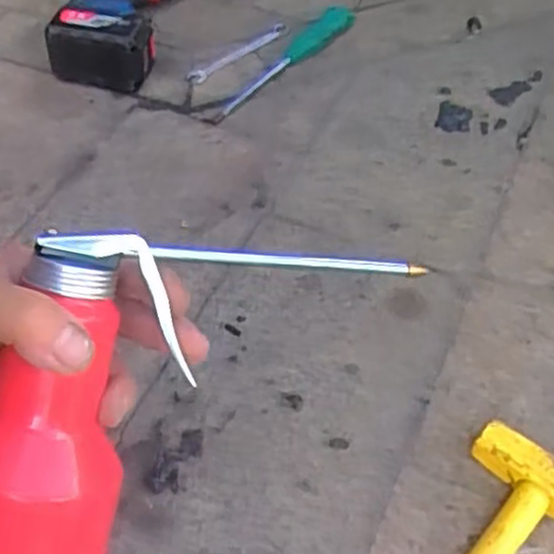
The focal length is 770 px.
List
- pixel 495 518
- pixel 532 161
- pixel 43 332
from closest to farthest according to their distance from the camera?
pixel 43 332, pixel 495 518, pixel 532 161

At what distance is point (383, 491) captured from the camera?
57.7 cm

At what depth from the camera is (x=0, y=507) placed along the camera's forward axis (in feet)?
0.998

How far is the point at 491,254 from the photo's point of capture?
713mm

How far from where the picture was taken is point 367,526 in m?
0.559

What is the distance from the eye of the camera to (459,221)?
73.3 cm

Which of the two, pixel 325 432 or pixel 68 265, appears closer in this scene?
pixel 68 265

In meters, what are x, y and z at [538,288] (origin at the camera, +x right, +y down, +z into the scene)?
(0.225, 0.009, 0.692)

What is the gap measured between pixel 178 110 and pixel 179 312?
54.1cm

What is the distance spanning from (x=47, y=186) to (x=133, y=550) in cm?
37.5

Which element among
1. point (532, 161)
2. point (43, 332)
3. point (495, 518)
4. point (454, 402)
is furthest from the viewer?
point (532, 161)

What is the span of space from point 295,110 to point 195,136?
11.6cm

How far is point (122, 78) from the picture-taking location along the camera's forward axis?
82.6 cm

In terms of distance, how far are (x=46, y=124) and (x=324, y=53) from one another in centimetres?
32.7

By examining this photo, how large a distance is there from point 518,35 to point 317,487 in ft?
1.886

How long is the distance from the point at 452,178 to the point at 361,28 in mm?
255

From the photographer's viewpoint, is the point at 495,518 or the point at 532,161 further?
the point at 532,161

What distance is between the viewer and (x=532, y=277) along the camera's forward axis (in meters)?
0.697

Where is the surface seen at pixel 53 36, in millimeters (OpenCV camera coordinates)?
(-246, -266, 818)

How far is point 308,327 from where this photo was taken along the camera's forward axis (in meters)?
0.665

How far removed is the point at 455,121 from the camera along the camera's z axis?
81.3 cm

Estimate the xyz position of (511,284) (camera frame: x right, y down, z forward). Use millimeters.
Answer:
(204, 6, 697)

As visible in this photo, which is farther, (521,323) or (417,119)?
(417,119)
